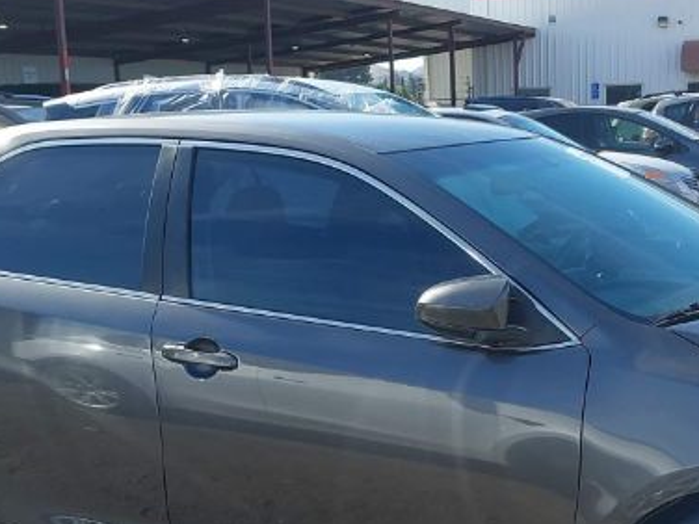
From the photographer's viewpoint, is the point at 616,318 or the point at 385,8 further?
the point at 385,8

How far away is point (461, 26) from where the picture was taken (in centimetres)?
3625

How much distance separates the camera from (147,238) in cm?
351

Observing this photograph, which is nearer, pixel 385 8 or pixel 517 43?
pixel 385 8

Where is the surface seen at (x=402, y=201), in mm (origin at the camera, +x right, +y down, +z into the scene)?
(146, -163, 3185)

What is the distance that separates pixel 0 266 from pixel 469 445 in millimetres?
1736

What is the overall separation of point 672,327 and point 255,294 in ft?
3.83

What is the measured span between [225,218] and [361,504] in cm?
95

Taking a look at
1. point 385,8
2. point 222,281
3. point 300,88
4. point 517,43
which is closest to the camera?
point 222,281

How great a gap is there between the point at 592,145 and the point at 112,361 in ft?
37.4

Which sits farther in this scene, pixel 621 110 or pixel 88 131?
pixel 621 110

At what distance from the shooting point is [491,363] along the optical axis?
286 centimetres

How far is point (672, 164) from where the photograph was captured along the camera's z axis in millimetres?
12409

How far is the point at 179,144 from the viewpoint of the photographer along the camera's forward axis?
3594 millimetres

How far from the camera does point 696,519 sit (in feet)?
8.59

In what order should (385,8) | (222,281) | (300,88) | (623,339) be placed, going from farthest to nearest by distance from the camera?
(385,8), (300,88), (222,281), (623,339)

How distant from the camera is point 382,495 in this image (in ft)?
9.82

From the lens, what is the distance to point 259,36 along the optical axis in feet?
106

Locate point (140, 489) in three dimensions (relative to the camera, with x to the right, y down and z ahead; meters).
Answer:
(-0.61, 0.67, 3.43)

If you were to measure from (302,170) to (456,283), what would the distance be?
2.42ft

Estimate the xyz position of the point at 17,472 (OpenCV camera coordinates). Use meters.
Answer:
(-1.03, 0.66, 3.69)

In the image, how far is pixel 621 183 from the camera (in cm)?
386

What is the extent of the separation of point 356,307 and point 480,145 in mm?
813
